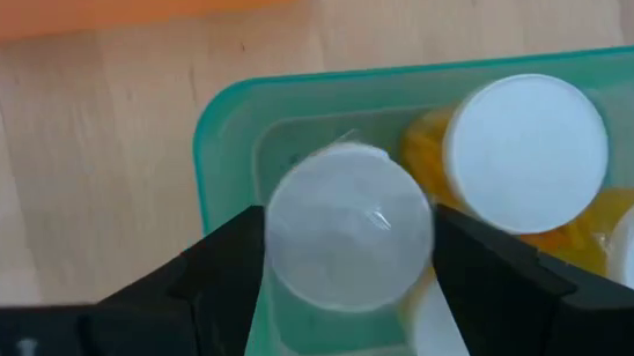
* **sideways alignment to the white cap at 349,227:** 0.002 m left
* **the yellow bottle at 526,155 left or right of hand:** right
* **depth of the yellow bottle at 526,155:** 0.105 m
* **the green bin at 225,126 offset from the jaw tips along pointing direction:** 0.066 m
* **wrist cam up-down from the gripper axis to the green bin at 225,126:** 0.012 m up
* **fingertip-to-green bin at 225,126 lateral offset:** 0.052 m left
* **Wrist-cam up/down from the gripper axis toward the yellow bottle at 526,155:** up
